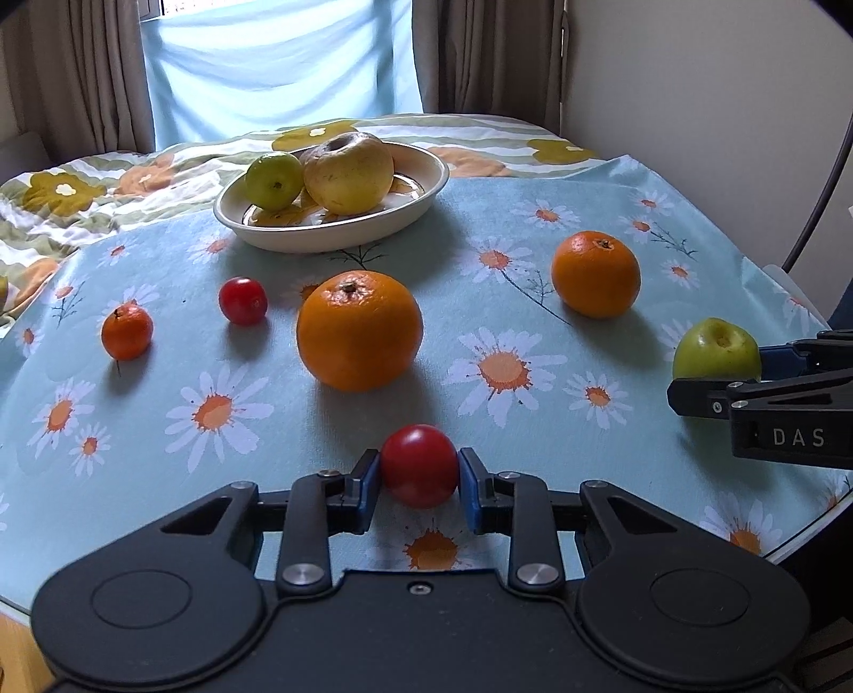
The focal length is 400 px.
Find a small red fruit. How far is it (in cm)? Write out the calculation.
Pixel: (419, 465)
Edges: (420, 424), (420, 508)
Span in the image = 508 - 424 = 84 px
True span ~ 3.1 cm
Depth = focal length * true span / span in the image = 400 * 3.1 / 84 = 14.8 cm
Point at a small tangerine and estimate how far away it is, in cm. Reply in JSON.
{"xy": [127, 331], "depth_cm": 19.9}
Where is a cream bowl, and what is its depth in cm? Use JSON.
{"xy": [331, 234], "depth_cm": 24.6}
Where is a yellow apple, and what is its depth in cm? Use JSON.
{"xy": [349, 174], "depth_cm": 26.0}
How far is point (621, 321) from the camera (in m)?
0.230
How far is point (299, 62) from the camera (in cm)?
114.6
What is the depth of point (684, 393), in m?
0.160
